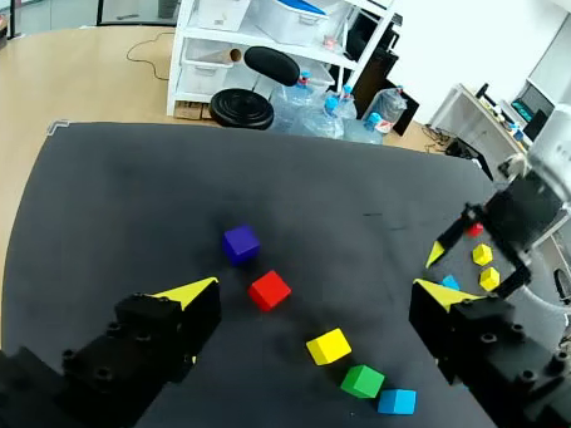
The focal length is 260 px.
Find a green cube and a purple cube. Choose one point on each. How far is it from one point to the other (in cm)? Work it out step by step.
Green cube: at (362, 382), depth ~ 21.1 cm
Purple cube: at (242, 246), depth ~ 26.8 cm
Gap across the image ~ 18.3 cm
Depth gap = 26.8 - 21.1 = 5.7 cm
Distance = sqrt(gap across the image**2 + depth gap**2) = sqrt(18.3**2 + 5.7**2) = 19.2 cm
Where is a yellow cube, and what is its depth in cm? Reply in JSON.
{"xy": [329, 347], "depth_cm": 22.8}
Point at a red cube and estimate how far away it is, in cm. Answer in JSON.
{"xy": [270, 290], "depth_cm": 24.8}
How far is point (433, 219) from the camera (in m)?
0.490
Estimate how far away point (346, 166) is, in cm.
48.5
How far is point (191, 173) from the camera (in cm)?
33.4
